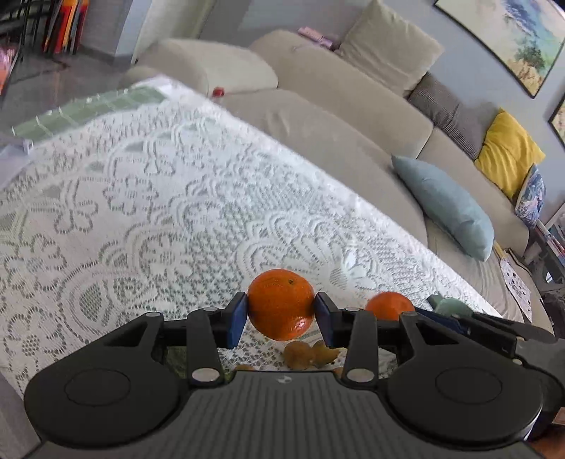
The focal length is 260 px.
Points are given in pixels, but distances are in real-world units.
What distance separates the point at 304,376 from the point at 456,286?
0.621 m

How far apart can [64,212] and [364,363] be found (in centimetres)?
28.8

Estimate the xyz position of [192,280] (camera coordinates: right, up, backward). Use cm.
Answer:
(-8.6, -4.1, -23.5)

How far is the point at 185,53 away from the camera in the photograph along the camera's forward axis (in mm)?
600

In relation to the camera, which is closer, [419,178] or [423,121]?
[419,178]

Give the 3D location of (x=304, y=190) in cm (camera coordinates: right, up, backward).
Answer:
(3.6, 7.9, -45.4)

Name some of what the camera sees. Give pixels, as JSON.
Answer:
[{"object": "lace cloth", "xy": [148, 198]}]

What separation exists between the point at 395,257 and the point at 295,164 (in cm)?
26.5

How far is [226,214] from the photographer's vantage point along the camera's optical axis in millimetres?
318

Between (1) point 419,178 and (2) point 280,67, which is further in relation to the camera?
(2) point 280,67

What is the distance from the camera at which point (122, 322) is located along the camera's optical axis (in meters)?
0.173

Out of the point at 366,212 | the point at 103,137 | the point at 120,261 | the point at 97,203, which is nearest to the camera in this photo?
the point at 120,261

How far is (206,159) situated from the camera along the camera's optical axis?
1.250 ft

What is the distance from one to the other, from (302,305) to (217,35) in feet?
9.526

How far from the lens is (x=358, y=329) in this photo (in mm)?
86

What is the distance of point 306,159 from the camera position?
0.573 metres

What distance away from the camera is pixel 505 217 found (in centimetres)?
110.2

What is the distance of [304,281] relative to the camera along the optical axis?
0.151m
